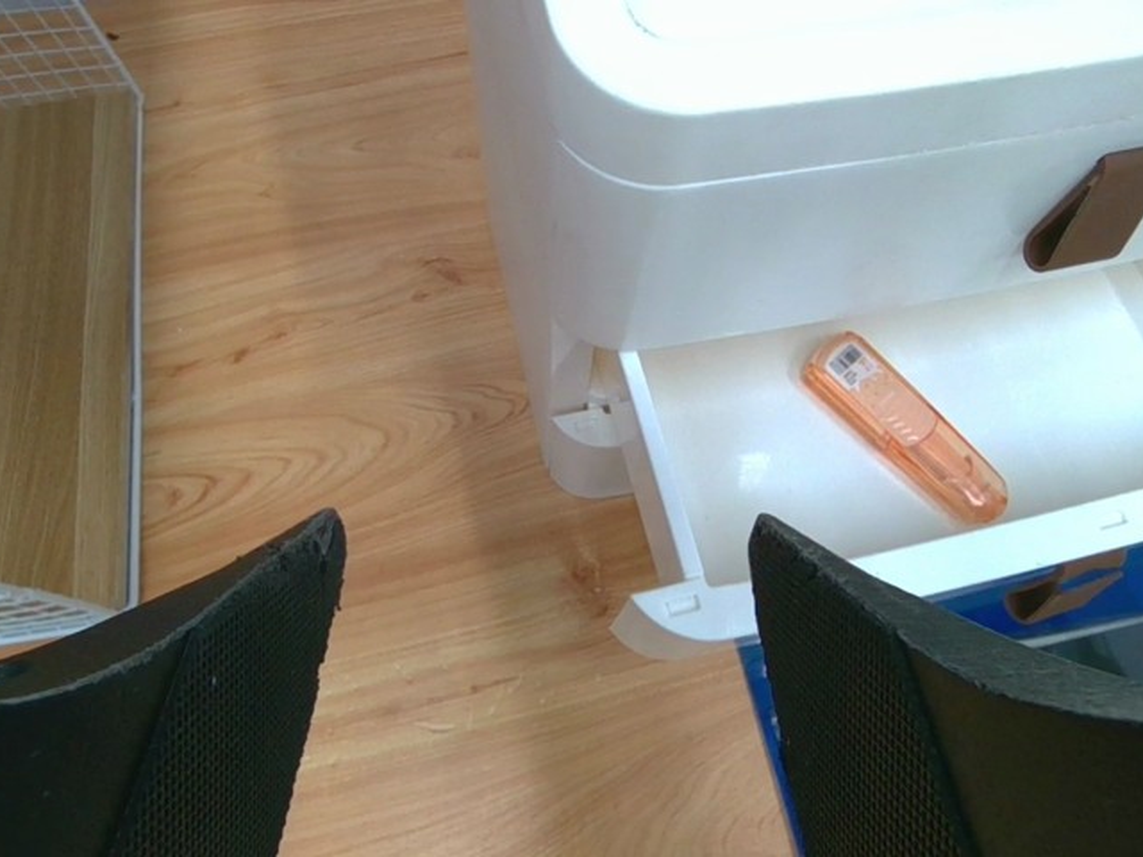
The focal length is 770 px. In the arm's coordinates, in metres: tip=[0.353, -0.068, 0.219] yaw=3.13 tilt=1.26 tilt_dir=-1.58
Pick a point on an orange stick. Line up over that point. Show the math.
Orange stick: at (901, 425)
Spot straight below the gripper: (549, 652)
Error right in the image ≈ 0.125 m
Error up in the image ≈ 0.068 m
Image right, in the arm's axes = (cos(yaw), sin(yaw)) = (cos(3.13), sin(3.13)) = (-1.000, 0.012)
Image up, in the arm's axes = (-sin(yaw), cos(yaw)) = (-0.012, -1.000)
Move = error right × image right + error up × image up = 0.125 × (-1.000, 0.012) + 0.068 × (-0.012, -1.000) = (-0.126, -0.067) m
Goal = tip + move = (0.353, -0.068) + (-0.126, -0.067) = (0.227, -0.135) m
Length of the move = √((-0.126)² + (-0.067)²) = 0.143 m
Already lined up (within 0.02 m)? 0.143 ≥ 0.02, so no
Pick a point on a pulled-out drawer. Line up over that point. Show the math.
Pulled-out drawer: at (1061, 349)
Spot straight below the gripper: (549, 652)
Error right in the image ≈ 0.201 m
Error up in the image ≈ 0.108 m
Image right, in the arm's axes = (cos(yaw), sin(yaw)) = (cos(3.13), sin(3.13)) = (-1.000, 0.012)
Image up, in the arm's axes = (-sin(yaw), cos(yaw)) = (-0.012, -1.000)
Move = error right × image right + error up × image up = 0.201 × (-1.000, 0.012) + 0.108 × (-0.012, -1.000) = (-0.202, -0.106) m
Goal = tip + move = (0.353, -0.068) + (-0.202, -0.106) = (0.151, -0.174) m
Length of the move = √((-0.202)² + (-0.106)²) = 0.228 m
Already lined up (within 0.02 m)? 0.228 ≥ 0.02, so no
